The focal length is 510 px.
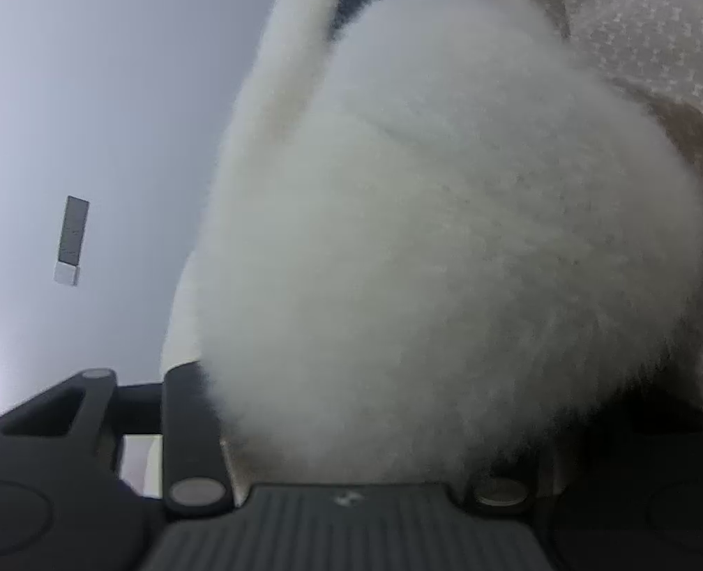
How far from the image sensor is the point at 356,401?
0.230 ft

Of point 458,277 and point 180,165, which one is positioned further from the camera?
point 180,165

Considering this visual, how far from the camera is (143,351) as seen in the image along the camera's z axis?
1762 millimetres

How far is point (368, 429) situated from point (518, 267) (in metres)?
0.029

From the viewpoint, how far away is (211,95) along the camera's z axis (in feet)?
5.139

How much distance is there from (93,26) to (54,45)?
0.154m

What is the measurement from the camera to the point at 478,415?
0.222 ft

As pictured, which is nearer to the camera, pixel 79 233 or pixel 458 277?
pixel 458 277

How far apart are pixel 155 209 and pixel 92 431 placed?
1.672 meters

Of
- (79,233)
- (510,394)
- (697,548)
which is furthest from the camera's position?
(79,233)

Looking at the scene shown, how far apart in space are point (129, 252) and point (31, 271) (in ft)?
1.271

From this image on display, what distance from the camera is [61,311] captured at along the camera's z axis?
1.654 meters

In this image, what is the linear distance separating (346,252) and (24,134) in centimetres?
182.4

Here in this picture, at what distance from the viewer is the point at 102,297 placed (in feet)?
5.467

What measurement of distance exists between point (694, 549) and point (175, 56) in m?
1.758

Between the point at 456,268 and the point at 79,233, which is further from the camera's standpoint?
the point at 79,233

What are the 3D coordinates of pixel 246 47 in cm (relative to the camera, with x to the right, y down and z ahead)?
(-34.5, -76.7, 155.0)

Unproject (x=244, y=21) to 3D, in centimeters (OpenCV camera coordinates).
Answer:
(-35.4, -85.5, 152.9)

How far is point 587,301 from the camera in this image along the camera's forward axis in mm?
65

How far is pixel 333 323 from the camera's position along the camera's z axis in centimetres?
7.0

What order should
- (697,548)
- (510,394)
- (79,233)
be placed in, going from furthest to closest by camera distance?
(79,233) → (510,394) → (697,548)

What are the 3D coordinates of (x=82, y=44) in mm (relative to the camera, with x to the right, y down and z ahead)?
(-894, -769, 1424)

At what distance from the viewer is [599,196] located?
0.209 feet
